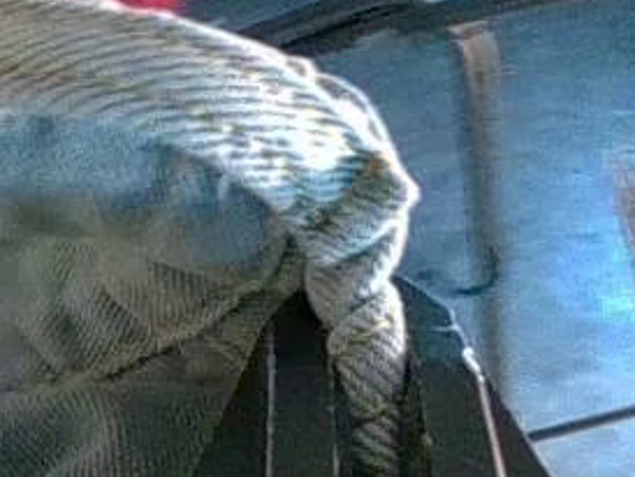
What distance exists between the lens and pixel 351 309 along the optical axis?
3.32 inches

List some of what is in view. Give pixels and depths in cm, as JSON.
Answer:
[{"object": "denim", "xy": [161, 237], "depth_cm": 9.9}]

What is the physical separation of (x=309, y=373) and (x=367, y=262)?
0.44 inches

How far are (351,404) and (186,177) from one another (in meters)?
0.026

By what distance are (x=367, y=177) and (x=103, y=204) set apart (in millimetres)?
30

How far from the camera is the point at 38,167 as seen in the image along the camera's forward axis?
0.098m

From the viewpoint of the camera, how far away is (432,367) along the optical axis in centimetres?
8.2

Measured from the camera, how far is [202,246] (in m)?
0.097

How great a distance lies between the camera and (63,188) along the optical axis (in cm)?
10.0

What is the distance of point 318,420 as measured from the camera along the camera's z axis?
81mm

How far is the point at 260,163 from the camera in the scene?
83mm

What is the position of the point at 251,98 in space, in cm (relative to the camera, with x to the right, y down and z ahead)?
(-0.6, -1.2, 8.2)

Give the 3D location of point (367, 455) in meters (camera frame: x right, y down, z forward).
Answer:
(0.004, 0.019, 0.083)

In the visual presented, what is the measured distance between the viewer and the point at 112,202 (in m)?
0.098

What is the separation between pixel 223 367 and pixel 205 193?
0.077ft
